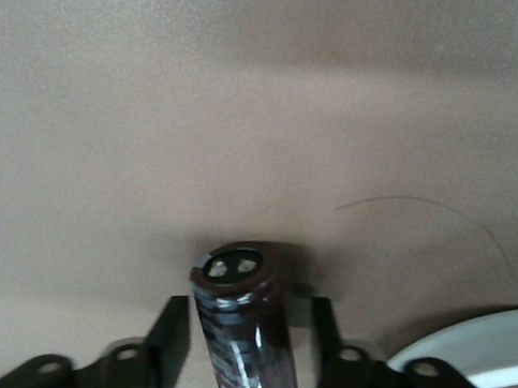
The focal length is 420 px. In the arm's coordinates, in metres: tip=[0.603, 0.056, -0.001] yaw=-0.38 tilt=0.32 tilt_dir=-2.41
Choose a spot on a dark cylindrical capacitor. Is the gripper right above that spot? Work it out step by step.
Dark cylindrical capacitor: pixel (243, 338)
Where the gripper would land: (248, 333)
Offset right in the picture: about 0.004 m
Offset up in the picture: about 0.018 m
Picture right, in the arm's axes = (cos(yaw), sin(yaw)) = (cos(-0.38), sin(-0.38)) = (0.929, -0.371)
Picture up, in the arm's axes = (-sin(yaw), cos(yaw)) = (0.371, 0.929)
Move = offset right * picture right + offset up * picture up = 0.004 * (0.929, -0.371) + 0.018 * (0.371, 0.929) = (0.010, 0.015) m
New position = tip + move = (0.603, 0.056) + (0.010, 0.015) = (0.613, 0.071) m
Distance to move = sqrt(0.010^2 + 0.015^2) = 0.018 m
Lined up (within 0.02 m)? 0.018 < 0.02, so yes
